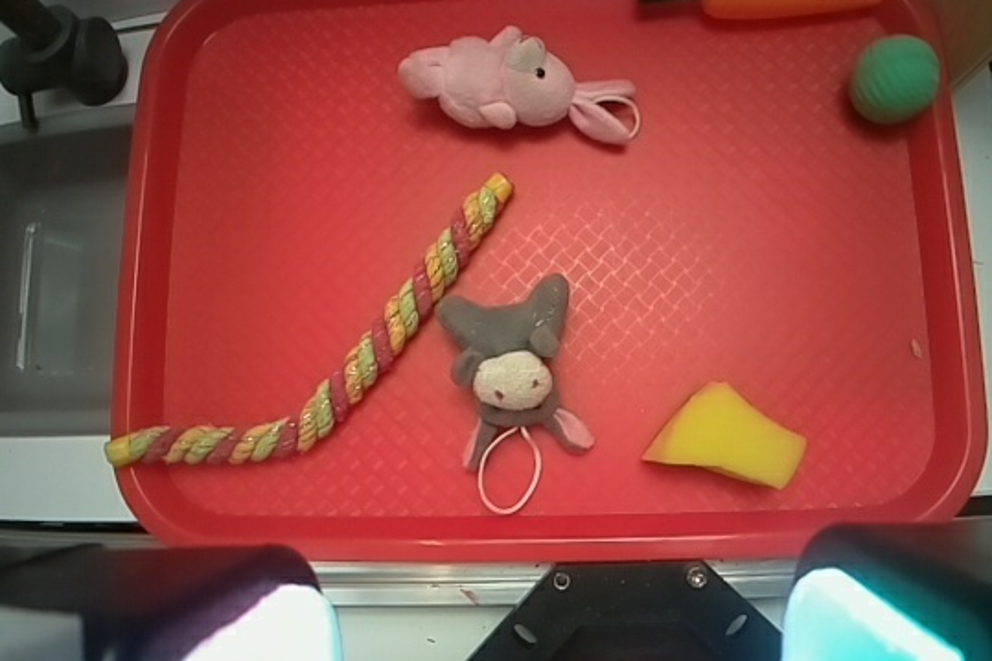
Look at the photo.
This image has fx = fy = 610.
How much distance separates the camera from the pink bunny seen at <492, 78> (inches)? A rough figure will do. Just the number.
11
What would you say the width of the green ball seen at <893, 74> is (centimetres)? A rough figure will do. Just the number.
4
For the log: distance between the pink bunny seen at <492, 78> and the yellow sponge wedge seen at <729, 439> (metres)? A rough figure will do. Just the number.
0.20
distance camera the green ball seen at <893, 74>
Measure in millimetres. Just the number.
286
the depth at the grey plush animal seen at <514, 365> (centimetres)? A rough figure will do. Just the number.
27
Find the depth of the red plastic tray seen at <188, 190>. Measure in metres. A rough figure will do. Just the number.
0.32
